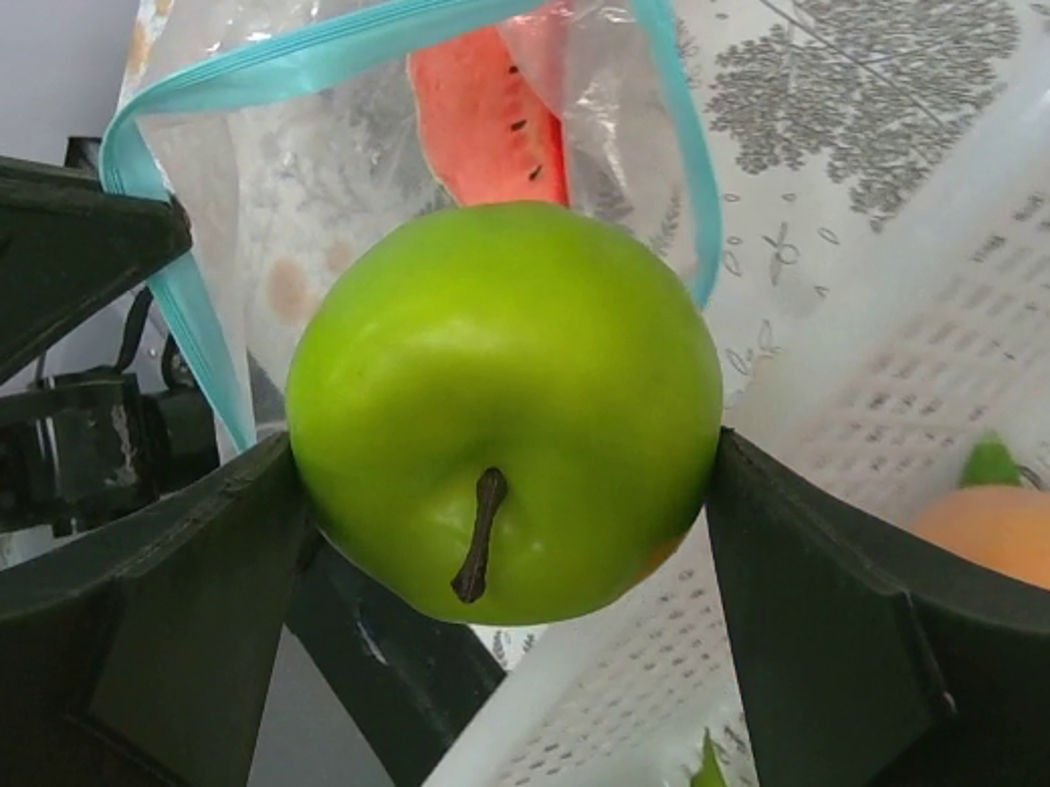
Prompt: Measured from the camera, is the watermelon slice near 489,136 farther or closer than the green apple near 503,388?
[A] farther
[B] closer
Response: A

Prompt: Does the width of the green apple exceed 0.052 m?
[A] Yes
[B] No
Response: A

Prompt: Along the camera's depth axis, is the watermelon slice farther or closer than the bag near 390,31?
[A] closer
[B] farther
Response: B

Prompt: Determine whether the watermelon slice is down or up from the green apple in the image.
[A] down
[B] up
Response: B

